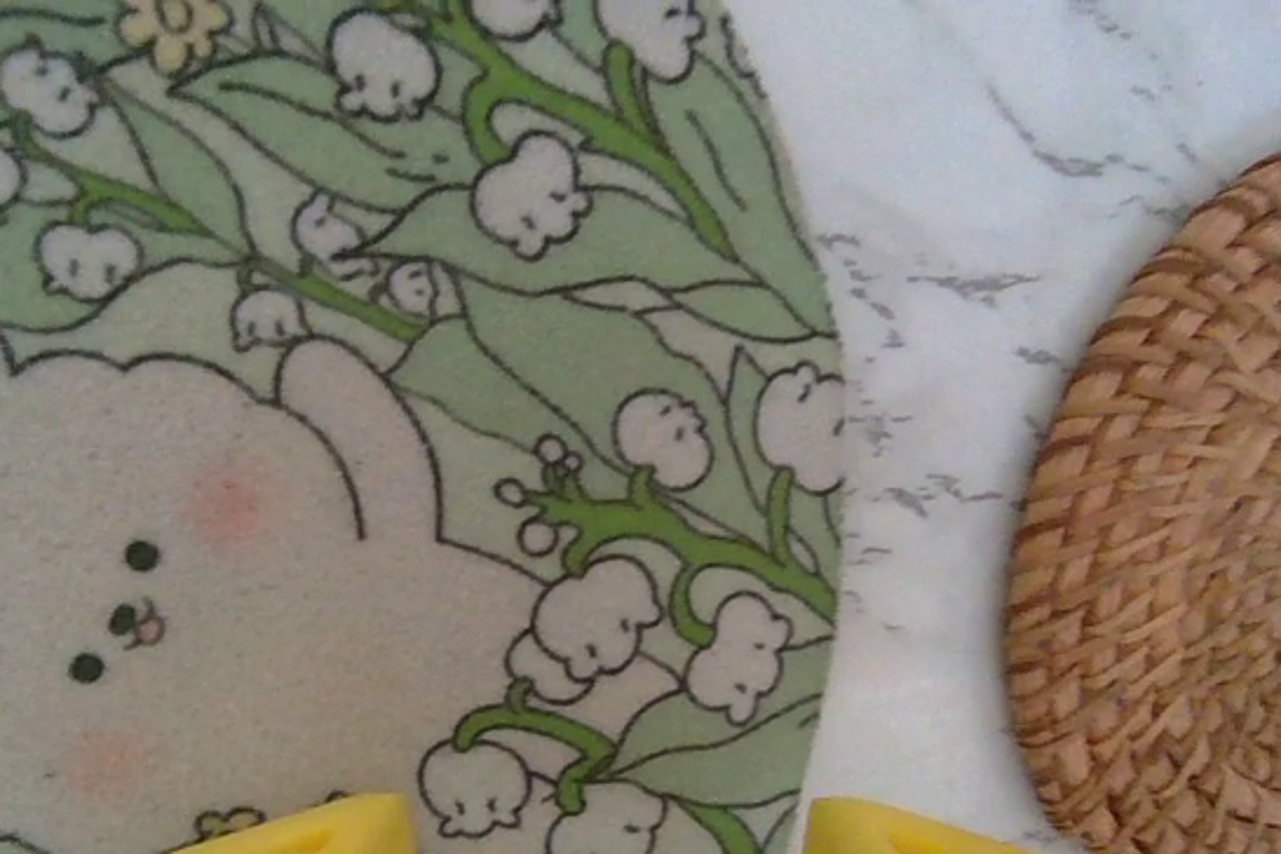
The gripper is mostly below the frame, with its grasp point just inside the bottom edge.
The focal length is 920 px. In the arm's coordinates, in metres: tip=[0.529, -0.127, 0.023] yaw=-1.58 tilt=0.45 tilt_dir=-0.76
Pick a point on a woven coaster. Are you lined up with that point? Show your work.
Woven coaster: pixel (1204, 543)
Where the gripper would land: (600, 828)
Gap right in the image ≈ 0.077 m
Gap up in the image ≈ 0.029 m
Image right, in the arm's axes = (cos(yaw), sin(yaw)) = (cos(-1.58), sin(-1.58)) = (-0.009, -1.000)
Image up, in the arm's axes = (-sin(yaw), cos(yaw)) = (1.000, -0.009)
Move = gap right × image right + gap up × image up = 0.077 × (-0.009, -1.000) + 0.029 × (1.000, -0.009) = (0.028, -0.077) m
Target = tip + move = (0.529, -0.127) + (0.028, -0.077) = (0.557, -0.204) m
Length of the move = √(0.028² + (-0.077)²) = 0.082 m
Lined up (within 0.02 m)? 0.082 ≥ 0.02, so no
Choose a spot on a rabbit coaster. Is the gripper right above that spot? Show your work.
Rabbit coaster: pixel (207, 472)
Where the gripper would land: (600, 828)
Gap right in the image ≈ -0.036 m
Gap up in the image ≈ 0.039 m
Image right, in the arm's axes = (cos(yaw), sin(yaw)) = (cos(-1.58), sin(-1.58)) = (-0.009, -1.000)
Image up, in the arm's axes = (-sin(yaw), cos(yaw)) = (1.000, -0.009)
Move = gap right × image right + gap up × image up = -0.036 × (-0.009, -1.000) + 0.039 × (1.000, -0.009) = (0.039, 0.036) m
Target = tip + move = (0.529, -0.127) + (0.039, 0.036) = (0.568, -0.091) m
Length of the move = √(0.039² + 0.036²) = 0.053 m
Lined up (within 0.02 m)? 0.053 ≥ 0.02, so no
